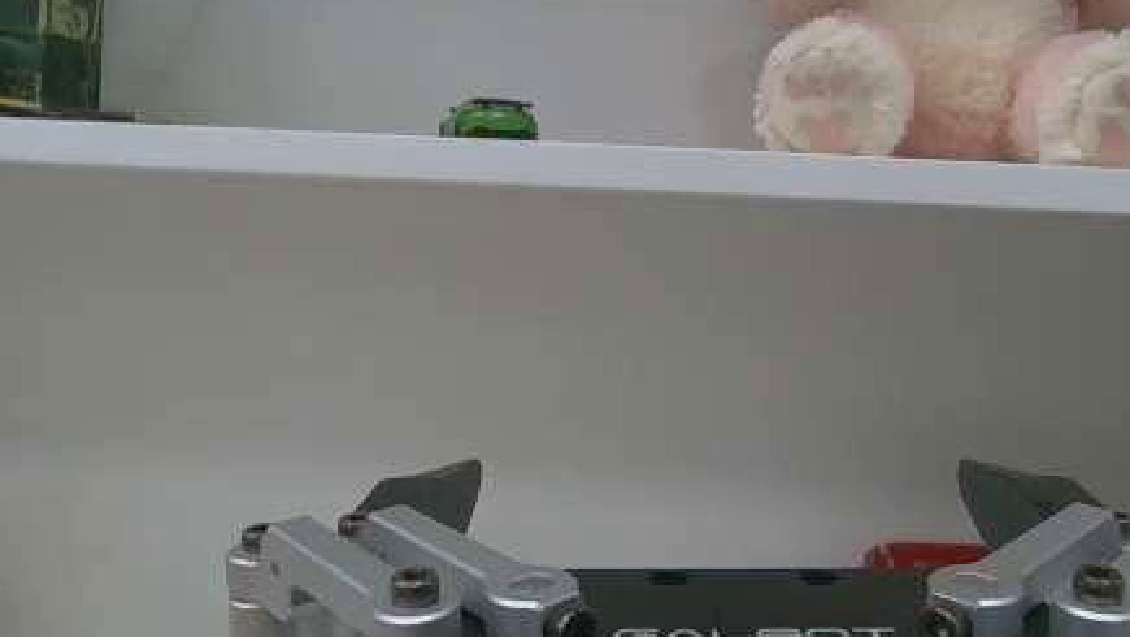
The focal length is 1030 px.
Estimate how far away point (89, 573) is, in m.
0.677
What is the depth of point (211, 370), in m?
0.669
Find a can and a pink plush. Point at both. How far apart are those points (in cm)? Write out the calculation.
Can: pixel (484, 115), depth: about 47.6 cm
Pink plush: pixel (980, 11), depth: about 49.9 cm
Gap across the image: about 24.3 cm
Depth gap = 49.9 - 47.6 = 2.3 cm
Distance = sqrt(gap across the image^2 + depth gap^2) = sqrt(24.3^2 + 2.3^2) = 24.4 cm
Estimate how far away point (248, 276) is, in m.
0.666
